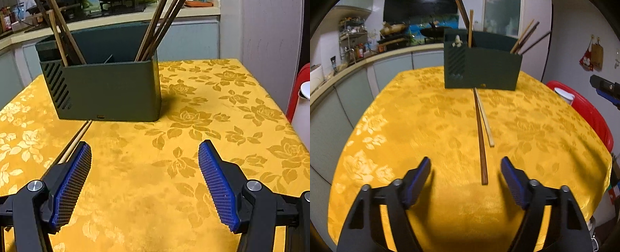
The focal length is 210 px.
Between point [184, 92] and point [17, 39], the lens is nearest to point [184, 92].
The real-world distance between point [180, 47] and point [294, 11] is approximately 23.6 in.
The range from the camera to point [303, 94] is 17.2 in.
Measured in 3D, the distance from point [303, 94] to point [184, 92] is 12.7 in.
